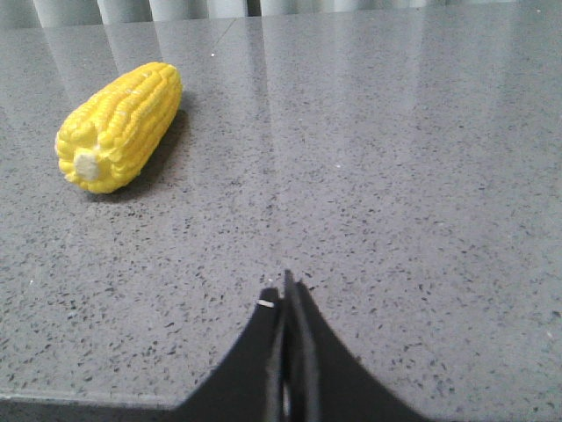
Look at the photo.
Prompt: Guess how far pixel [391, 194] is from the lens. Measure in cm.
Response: 24.7

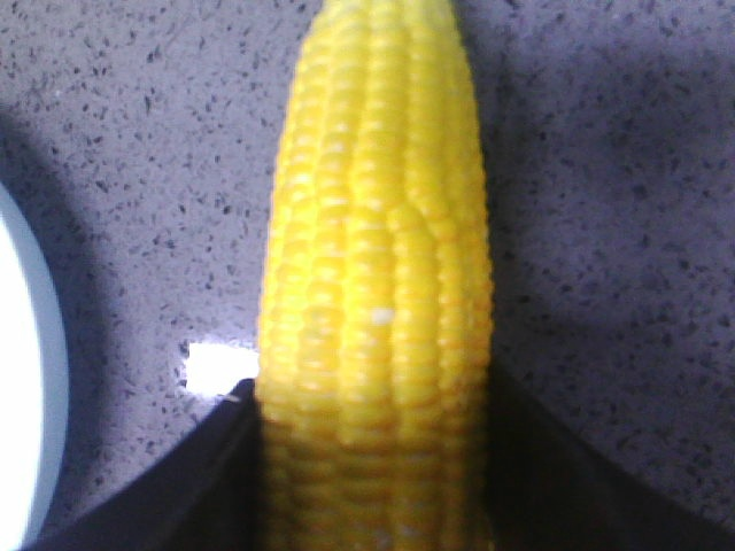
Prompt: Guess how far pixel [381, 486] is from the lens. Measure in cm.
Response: 8.4

